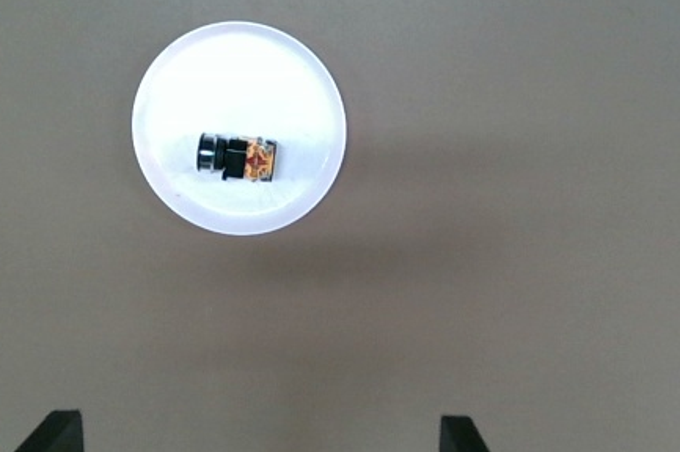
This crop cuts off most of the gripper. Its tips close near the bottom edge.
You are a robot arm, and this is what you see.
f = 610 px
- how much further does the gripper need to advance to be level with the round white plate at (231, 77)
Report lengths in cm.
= 38.5
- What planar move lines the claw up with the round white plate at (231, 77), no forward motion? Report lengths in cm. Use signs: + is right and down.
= -5.1, -13.1
